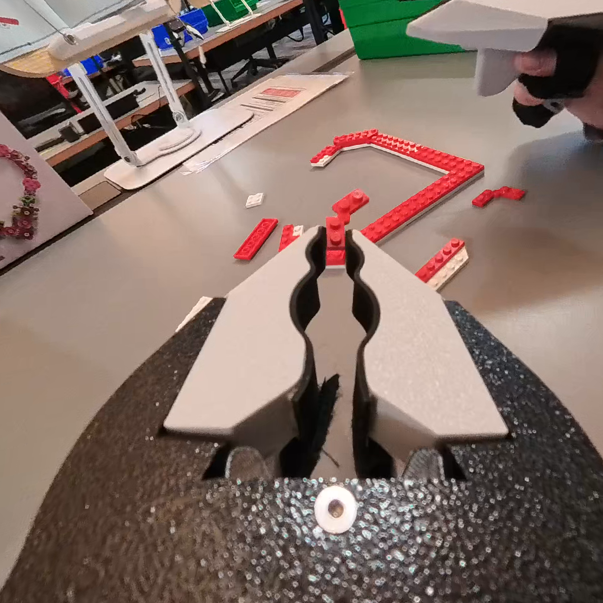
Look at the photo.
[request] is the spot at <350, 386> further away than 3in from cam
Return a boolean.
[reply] true
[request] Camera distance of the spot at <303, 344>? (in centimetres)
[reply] 8.3cm
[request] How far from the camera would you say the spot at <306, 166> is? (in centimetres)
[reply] 35.9cm
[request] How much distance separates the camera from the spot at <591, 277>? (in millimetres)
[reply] 166mm
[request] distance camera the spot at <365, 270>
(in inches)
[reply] 4.2in
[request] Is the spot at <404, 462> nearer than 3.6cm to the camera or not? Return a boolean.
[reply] false
